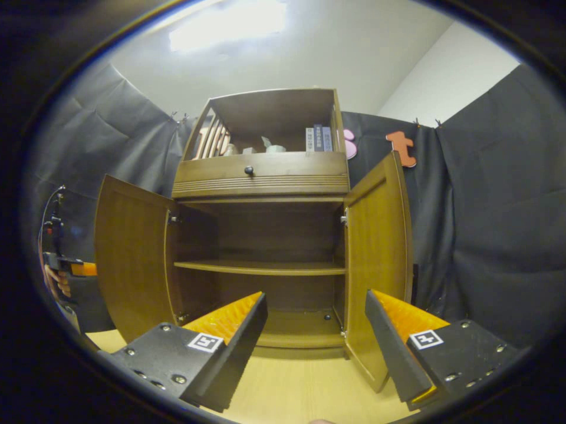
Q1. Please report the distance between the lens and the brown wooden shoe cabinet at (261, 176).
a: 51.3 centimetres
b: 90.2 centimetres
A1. a

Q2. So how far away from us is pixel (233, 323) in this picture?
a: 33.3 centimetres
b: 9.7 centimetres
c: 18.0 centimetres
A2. b

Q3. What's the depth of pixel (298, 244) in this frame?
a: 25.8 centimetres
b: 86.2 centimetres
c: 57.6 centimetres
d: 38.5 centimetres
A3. b

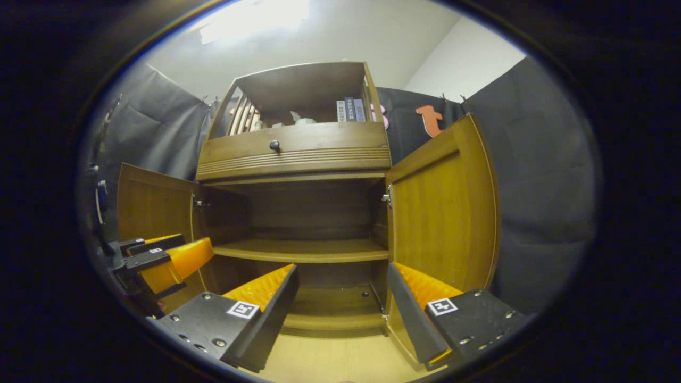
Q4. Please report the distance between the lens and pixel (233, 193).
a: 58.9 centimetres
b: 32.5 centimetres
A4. a

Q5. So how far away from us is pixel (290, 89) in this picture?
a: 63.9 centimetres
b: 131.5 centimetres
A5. a

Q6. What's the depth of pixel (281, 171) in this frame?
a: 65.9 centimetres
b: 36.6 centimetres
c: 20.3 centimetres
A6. b

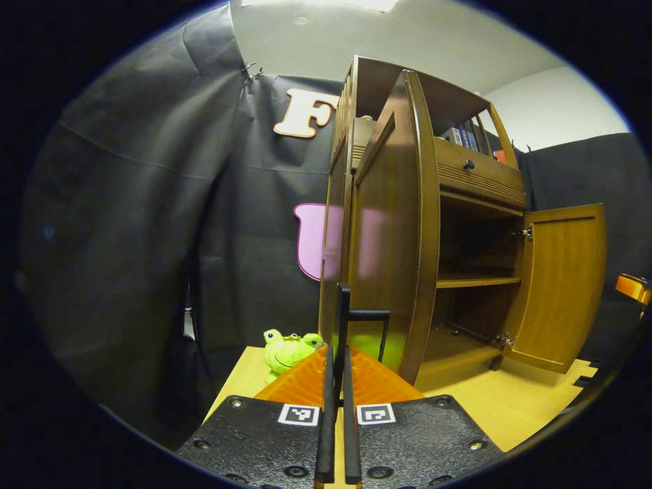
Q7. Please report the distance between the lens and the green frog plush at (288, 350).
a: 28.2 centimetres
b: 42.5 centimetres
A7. b

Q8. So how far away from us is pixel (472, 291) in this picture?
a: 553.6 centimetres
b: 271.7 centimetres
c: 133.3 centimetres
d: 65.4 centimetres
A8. d

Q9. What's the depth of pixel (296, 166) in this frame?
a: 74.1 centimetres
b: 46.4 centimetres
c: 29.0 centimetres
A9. a

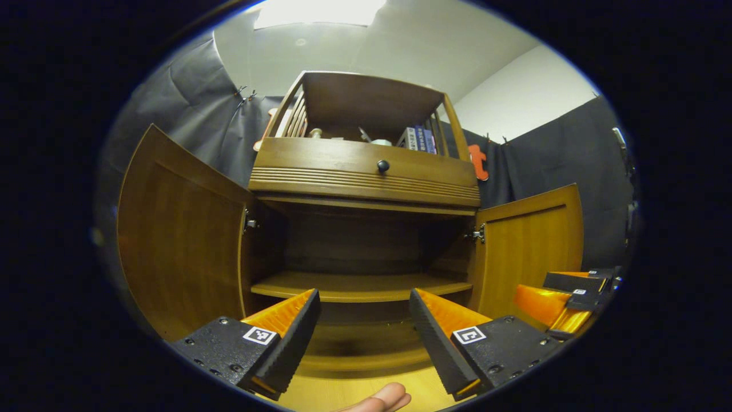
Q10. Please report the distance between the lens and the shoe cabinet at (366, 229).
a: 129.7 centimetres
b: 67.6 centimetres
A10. b

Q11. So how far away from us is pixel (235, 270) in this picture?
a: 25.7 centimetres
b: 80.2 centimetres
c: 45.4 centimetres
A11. a

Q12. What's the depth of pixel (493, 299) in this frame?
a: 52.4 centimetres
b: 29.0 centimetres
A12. b

